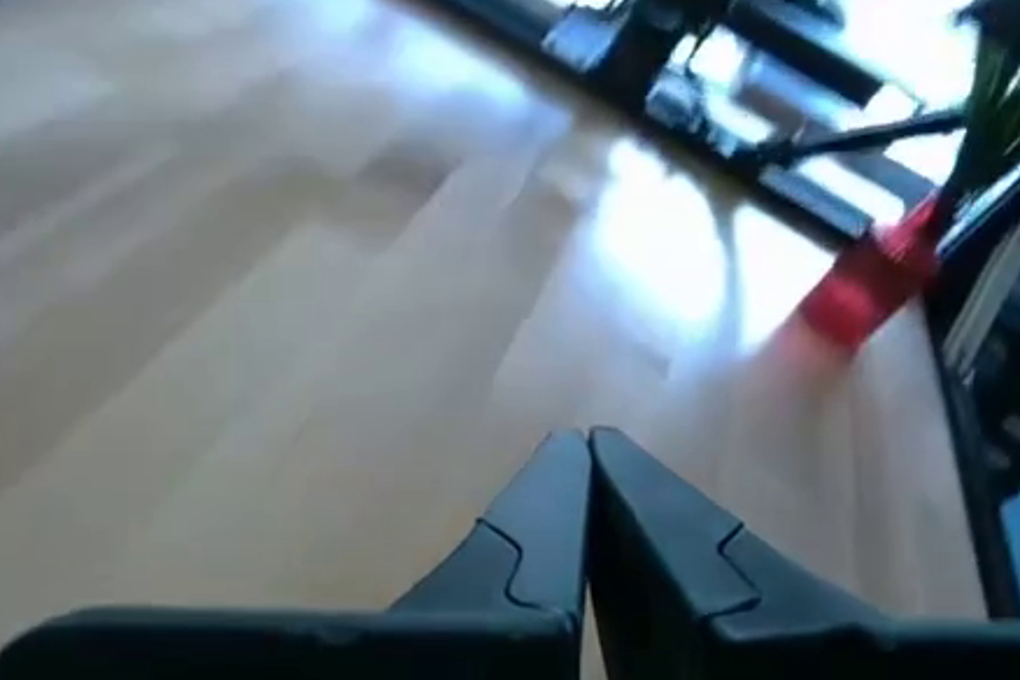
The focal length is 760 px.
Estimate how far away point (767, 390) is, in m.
0.53
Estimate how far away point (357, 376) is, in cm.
38.6
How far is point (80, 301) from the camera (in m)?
0.35
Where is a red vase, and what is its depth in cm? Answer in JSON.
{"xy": [883, 271], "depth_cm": 57.8}
